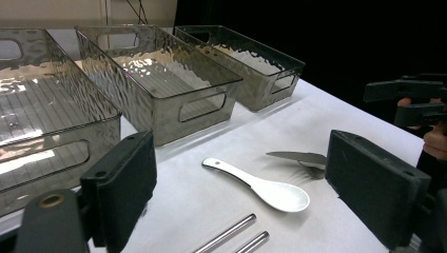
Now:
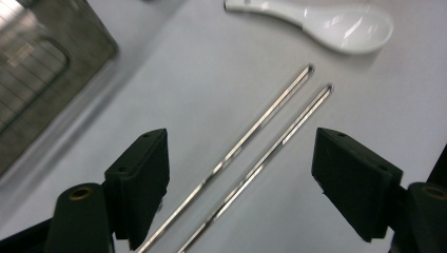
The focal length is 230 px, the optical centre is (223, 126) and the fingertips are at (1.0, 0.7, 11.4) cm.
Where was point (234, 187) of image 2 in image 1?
out of view
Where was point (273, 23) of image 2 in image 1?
[232, 180]
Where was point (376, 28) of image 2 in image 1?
[299, 198]
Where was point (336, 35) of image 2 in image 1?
[273, 197]
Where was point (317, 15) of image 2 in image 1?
[261, 181]
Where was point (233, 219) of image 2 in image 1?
out of view
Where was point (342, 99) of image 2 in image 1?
[275, 247]
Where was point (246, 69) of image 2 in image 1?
[205, 205]
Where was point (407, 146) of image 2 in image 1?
out of view
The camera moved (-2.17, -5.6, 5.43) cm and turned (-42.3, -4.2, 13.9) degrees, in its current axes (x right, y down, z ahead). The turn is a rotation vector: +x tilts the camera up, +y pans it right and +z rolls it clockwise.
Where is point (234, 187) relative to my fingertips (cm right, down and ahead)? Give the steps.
In image 1: out of view, so can't triangulate
Depth by eye ≈ 17.3 cm
Right of the camera = (x - centre x) * depth / focal length = (234 - 223) * 17.3 / 230 = 0.8 cm
Down from the camera = (y - centre y) * depth / focal length = (187 - 126) * 17.3 / 230 = 4.6 cm
Offset = (right, down, depth) - fingertips = (0.8, 4.6, 17.3) - (1.0, 0.7, 11.4) = (-0.2, 3.9, 5.9) cm
Between the fingers? no
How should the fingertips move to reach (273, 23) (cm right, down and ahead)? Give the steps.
In image 1: (232, 180)
Lens distortion: small
Without the rotation = (232, 180) rotated by (42.3, 4.2, -13.9) degrees = (243, -7)
Parallax in x = 243 - 273 = -30 px
Pixels from centre = 243 - 223 = 20 px
Depth = (focal length * move right - pixels from centre * move ahead) / parallax = (230 * (-2.17) - 20 * 5.43) / (-30) = (-499.1 - 108.6) / (-30) = -607.7 / (-30) = 20.3 cm
Right of the camera = (x - centre x) * depth / focal length = (273 - 223) * 20.3 / 230 = 4.4 cm
Down from the camera = (y - centre y) * depth / focal length = (23 - 126) * 20.3 / 230 = -9.1 cm
Offset = (right, down, depth) - fingertips = (4.4, -9.1, 20.3) - (1.0, 0.7, 11.4) = (3.4, -9.8, 8.9) cm
Between the fingers? no
